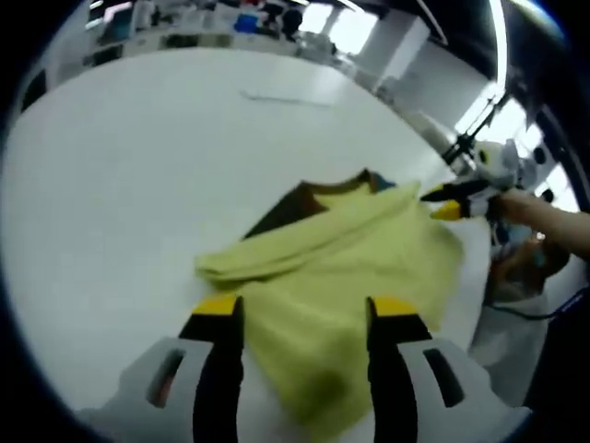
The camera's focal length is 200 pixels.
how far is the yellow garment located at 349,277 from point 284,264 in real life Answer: The distance from point 284,264 to the yellow garment located at 349,277 is 6.3 cm.
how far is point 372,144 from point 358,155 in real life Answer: The distance from point 358,155 to point 372,144 is 9.3 cm.
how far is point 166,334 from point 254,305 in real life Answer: The distance from point 254,305 to point 166,334 is 7.1 cm.
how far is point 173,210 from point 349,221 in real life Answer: The distance from point 349,221 to point 173,210 is 17.4 cm.
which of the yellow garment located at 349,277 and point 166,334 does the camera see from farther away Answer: Of the yellow garment located at 349,277 and point 166,334, the more remote from the camera is the yellow garment located at 349,277.
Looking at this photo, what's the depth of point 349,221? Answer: From the lens, point 349,221 is about 20.5 cm away.
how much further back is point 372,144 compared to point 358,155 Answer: The distance from the camera to point 372,144 exceeds that to point 358,155 by 5.9 cm.
